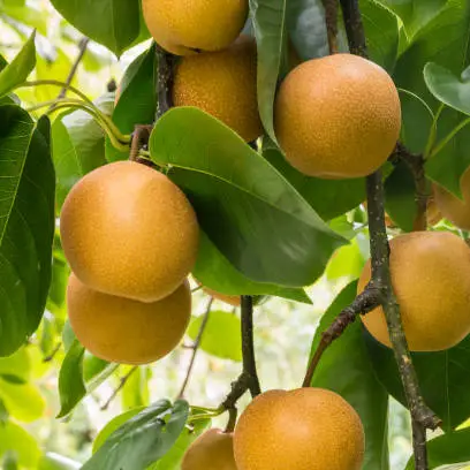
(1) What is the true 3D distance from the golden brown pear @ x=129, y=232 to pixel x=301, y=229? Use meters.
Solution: They're about 0.085 meters apart.
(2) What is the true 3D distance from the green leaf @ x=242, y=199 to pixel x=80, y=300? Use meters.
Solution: They're about 0.118 meters apart.
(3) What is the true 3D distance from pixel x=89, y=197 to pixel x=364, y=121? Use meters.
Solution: They're about 0.146 meters apart.
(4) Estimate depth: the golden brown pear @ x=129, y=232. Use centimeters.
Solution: It's roughly 64.4 centimeters from the lens.
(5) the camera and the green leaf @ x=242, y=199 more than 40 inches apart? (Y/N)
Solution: N
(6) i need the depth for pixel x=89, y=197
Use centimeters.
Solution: The camera is 65.8 centimeters from pixel x=89, y=197.
